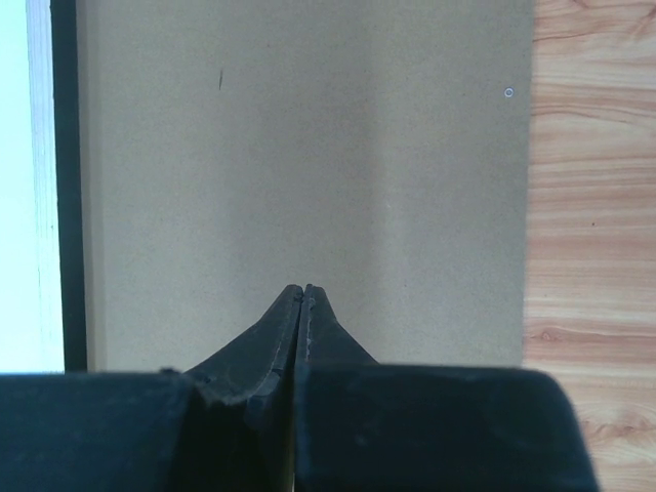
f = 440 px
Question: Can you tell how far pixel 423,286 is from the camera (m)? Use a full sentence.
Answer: Measured from the camera, pixel 423,286 is 0.253m away.

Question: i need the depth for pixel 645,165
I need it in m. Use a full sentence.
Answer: The distance from the camera to pixel 645,165 is 0.234m.

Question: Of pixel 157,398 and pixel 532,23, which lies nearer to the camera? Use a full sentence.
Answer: Of pixel 157,398 and pixel 532,23, nearest the camera position is pixel 157,398.

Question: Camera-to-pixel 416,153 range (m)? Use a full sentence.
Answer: The distance between the lens and pixel 416,153 is 0.243m.

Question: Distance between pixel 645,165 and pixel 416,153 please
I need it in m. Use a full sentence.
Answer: Pixel 416,153 lies at a distance from pixel 645,165 of about 0.119m.

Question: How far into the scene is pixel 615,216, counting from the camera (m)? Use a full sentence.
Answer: The distance from the camera to pixel 615,216 comes out to 0.239m.

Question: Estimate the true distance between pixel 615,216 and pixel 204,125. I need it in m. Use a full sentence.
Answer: Pixel 615,216 and pixel 204,125 are 0.234m apart.

